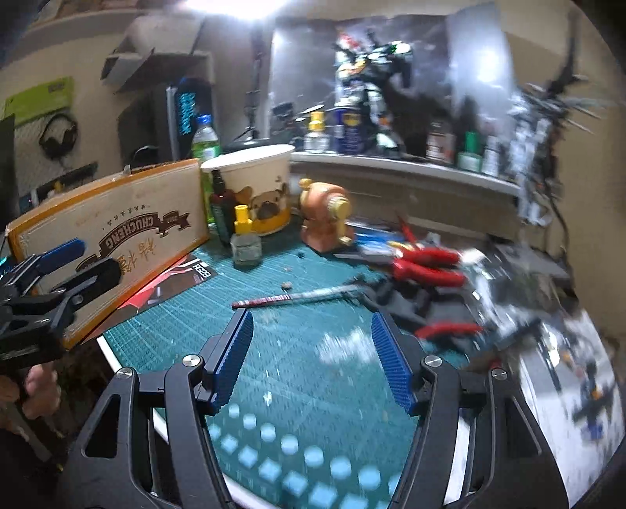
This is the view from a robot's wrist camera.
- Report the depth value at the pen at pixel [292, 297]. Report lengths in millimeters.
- About 277 mm
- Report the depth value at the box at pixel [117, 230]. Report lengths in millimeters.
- About 237 mm
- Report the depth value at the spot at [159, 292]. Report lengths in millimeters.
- About 282 mm
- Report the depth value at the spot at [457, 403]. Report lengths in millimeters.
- About 51 mm
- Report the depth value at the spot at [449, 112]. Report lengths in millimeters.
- About 396 mm
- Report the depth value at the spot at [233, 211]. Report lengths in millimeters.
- About 379 mm
